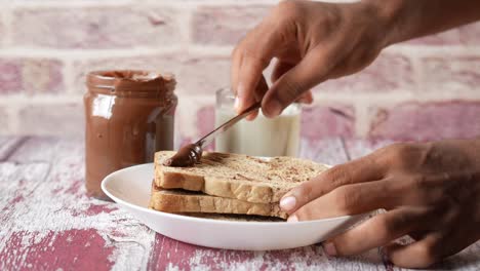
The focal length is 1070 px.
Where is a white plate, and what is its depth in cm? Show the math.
Position in the image: (214, 229)
Endpoints: (102, 188), (358, 221)
Size in the image = sqrt((358 - 102)^2 + (221 - 188)^2) = 258 px
Physical size ≈ 17.9 cm
Depth = focal length * physical size / size in the image = 1070 * 17.9 / 258 = 74.2 cm
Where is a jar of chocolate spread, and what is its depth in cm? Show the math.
Position in the image: (125, 121)
Endpoints: (88, 193), (151, 72)
Size in the image = sqrt((151 - 88)^2 + (193 - 72)^2) = 136 px
Physical size ≈ 11.3 cm
Depth = focal length * physical size / size in the image = 1070 * 11.3 / 136 = 88.9 cm
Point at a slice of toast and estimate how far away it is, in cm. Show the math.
Position in the image: (237, 176)
Endpoints: (155, 173), (327, 167)
Size in the image = sqrt((327 - 155)^2 + (173 - 167)^2) = 172 px
Physical size ≈ 12.8 cm
Depth = focal length * physical size / size in the image = 1070 * 12.8 / 172 = 79.6 cm
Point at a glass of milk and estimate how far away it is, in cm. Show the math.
Position in the image: (257, 130)
Endpoints: (215, 121), (298, 139)
Size in the image = sqrt((298 - 215)^2 + (139 - 121)^2) = 85 px
Physical size ≈ 7.8 cm
Depth = focal length * physical size / size in the image = 1070 * 7.8 / 85 = 98.2 cm
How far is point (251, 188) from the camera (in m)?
0.766
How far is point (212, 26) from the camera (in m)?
1.217
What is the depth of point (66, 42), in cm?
122.4
